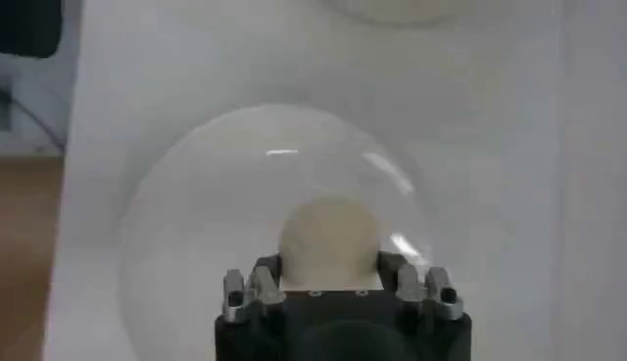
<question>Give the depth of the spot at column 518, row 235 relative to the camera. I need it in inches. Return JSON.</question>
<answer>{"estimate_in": 16.4}</answer>
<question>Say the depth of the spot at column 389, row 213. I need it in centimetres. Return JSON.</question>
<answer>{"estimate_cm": 35.5}</answer>
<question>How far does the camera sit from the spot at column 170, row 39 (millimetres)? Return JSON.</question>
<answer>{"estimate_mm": 318}</answer>
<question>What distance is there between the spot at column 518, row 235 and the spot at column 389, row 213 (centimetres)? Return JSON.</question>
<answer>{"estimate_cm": 19.8}</answer>
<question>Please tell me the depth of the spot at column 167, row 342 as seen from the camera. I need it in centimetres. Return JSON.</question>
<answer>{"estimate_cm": 29.7}</answer>
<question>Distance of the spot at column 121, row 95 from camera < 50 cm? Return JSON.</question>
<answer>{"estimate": true}</answer>
